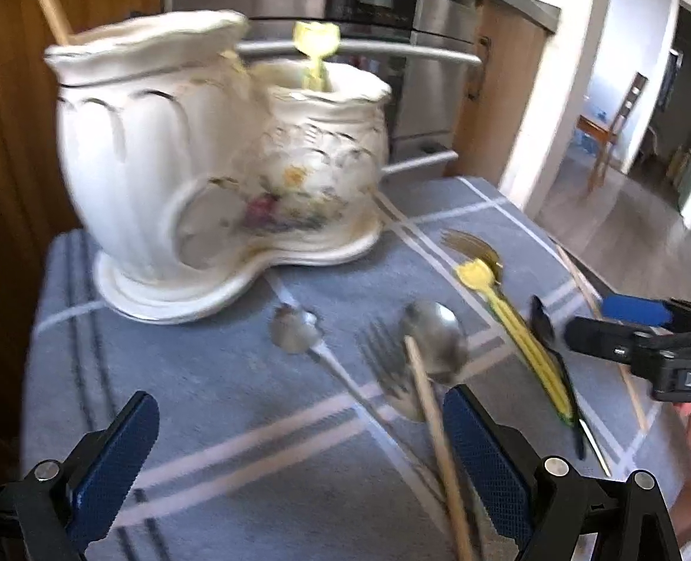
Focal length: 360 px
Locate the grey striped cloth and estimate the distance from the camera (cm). (243,493), 13.2cm
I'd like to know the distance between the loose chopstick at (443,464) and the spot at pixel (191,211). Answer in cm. Around 16.0cm
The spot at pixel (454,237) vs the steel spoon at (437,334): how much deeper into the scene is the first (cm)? Around 7.0cm
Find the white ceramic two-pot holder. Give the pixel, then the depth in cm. (213,169), 12.9cm
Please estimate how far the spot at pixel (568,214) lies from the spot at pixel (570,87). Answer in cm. Around 90.9cm
